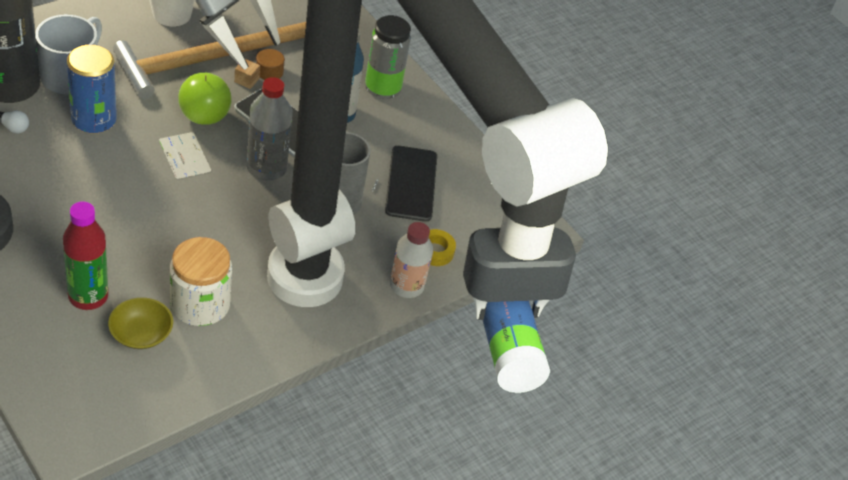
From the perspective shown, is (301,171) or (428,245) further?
(428,245)

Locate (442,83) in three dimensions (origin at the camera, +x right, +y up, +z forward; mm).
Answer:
(46, 392, 3252)

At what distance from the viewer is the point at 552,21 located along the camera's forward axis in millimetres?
3483

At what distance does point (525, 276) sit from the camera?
4.245 feet

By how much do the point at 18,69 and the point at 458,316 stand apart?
1.16 meters

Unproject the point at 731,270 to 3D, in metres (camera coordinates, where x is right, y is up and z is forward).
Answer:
(0.704, -0.070, 2.975)

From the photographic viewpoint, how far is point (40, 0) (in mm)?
3234

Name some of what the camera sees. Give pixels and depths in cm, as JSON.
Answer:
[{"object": "bottle", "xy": [515, 345], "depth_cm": 130.9}, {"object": "jar", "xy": [388, 57], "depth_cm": 200.6}]

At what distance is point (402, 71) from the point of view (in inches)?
80.48

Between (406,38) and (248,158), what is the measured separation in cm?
31.0

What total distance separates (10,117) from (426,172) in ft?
2.02

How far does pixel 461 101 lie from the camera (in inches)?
126.72

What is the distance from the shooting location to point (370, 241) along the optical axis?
1.88 m

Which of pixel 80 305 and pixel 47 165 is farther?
pixel 47 165

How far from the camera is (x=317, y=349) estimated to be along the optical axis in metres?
1.74

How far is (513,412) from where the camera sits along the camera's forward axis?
8.611ft

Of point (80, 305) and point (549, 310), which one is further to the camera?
point (549, 310)

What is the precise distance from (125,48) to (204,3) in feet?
1.87
